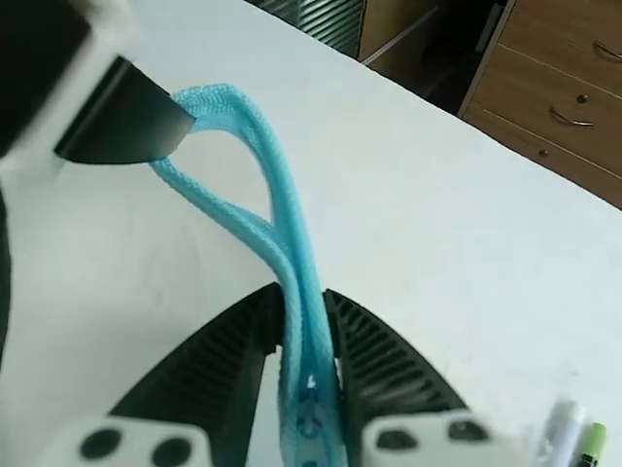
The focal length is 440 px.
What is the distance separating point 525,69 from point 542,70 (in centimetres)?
4.3

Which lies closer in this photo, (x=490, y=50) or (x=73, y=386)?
(x=73, y=386)

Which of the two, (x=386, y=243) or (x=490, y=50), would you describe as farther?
(x=490, y=50)

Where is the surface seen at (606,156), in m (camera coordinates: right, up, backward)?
(0.764, 0.207, -1.169)

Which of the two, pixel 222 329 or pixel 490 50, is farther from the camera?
pixel 490 50

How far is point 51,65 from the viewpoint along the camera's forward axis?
0.278 ft

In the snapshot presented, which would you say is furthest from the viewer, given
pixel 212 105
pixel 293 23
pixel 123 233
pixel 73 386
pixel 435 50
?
pixel 435 50

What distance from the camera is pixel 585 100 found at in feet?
3.609

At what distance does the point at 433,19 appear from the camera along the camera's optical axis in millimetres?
1538

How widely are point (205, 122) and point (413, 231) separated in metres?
0.237

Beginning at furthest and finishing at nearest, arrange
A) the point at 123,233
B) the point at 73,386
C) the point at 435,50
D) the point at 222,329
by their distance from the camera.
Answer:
the point at 435,50 → the point at 123,233 → the point at 73,386 → the point at 222,329

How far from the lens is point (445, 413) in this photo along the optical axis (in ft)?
0.271

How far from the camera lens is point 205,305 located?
0.303 metres

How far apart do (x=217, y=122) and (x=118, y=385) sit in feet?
0.681

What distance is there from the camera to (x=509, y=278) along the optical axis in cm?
33.0

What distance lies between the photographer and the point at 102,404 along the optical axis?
0.878 ft

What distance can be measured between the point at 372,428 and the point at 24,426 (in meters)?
0.271

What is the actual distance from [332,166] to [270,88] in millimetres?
112

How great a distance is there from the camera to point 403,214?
1.164 ft

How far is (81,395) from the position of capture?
10.61 inches

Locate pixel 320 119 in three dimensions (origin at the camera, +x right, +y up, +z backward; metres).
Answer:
(0.000, 0.106, -0.406)

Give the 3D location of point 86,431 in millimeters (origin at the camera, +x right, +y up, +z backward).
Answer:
(-39, -33, -74)

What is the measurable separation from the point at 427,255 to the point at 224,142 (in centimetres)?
19.7
